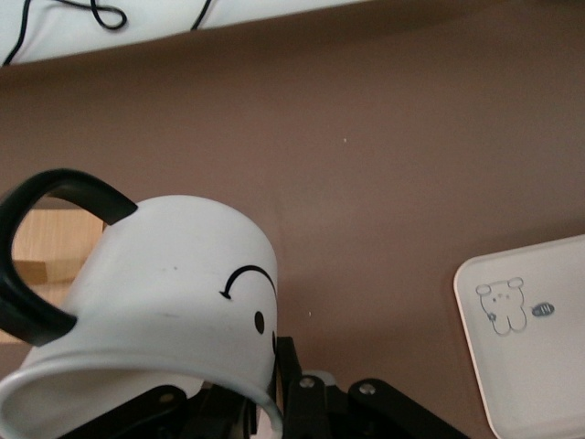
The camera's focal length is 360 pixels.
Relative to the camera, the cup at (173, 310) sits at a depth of 11 centimeters.
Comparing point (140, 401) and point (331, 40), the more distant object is point (331, 40).
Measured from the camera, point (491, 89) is 47 centimeters away.
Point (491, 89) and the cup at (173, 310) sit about 51 centimeters from each other.
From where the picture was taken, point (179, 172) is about 46 centimeters away.
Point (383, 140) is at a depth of 46 centimeters.
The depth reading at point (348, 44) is 48 centimeters.
